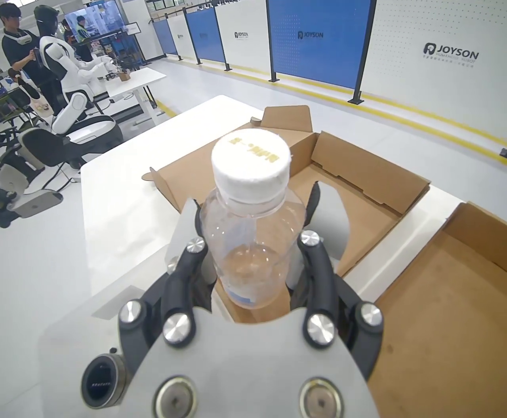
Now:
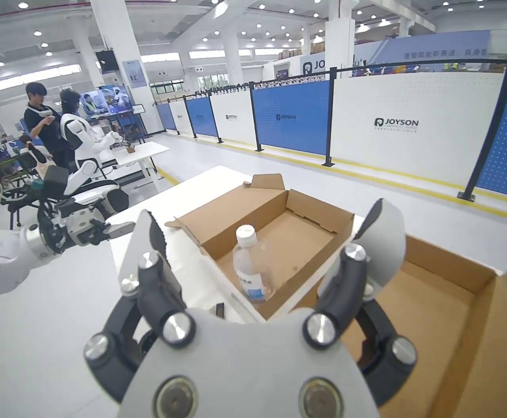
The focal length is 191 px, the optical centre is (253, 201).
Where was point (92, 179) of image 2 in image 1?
[87, 115]
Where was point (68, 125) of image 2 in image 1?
[47, 50]
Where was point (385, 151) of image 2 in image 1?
[430, 88]
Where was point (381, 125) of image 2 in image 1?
[432, 53]
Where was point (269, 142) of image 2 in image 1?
[287, 70]
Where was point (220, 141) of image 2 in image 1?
[228, 69]
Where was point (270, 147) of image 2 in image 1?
[287, 77]
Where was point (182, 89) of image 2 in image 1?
[184, 3]
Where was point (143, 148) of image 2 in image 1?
[137, 75]
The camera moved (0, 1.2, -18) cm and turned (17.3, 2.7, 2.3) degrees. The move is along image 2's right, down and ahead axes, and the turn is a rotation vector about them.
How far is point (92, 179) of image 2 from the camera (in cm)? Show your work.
In image 1: (87, 115)
Lens distortion: too large to triangulate
Estimated depth ≈ 264.3 cm
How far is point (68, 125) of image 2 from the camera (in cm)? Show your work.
In image 1: (47, 50)
Lens distortion: too large to triangulate
Estimated depth ≈ 180.2 cm
